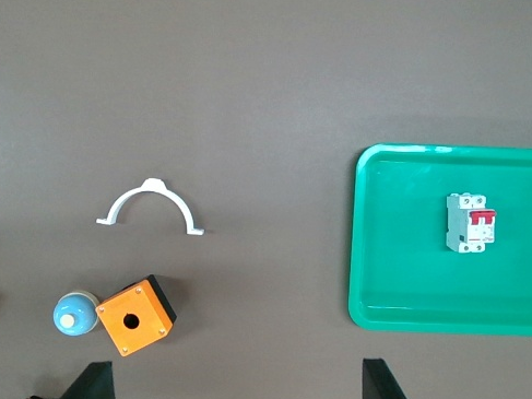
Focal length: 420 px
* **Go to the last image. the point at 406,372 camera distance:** 63 cm
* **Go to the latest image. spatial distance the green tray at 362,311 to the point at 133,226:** 35 cm
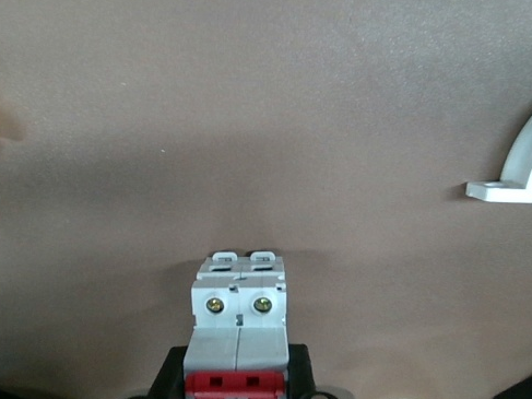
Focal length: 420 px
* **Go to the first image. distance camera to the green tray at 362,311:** 60 cm
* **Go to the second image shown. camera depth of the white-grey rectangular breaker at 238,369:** 14 cm
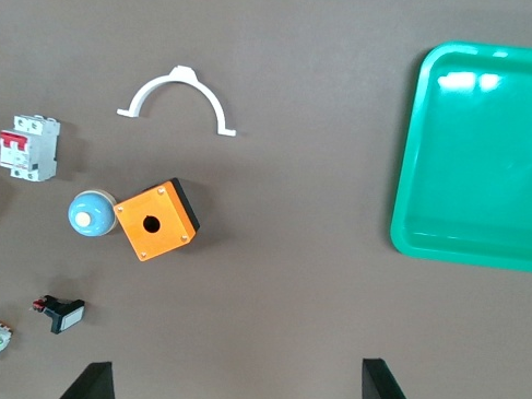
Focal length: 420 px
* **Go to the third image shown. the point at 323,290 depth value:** 59 cm
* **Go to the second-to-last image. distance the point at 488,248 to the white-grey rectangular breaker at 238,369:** 13 cm
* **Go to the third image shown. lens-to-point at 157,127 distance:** 56 cm
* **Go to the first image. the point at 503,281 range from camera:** 62 cm
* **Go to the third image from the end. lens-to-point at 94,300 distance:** 62 cm
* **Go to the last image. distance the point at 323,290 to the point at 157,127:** 32 cm
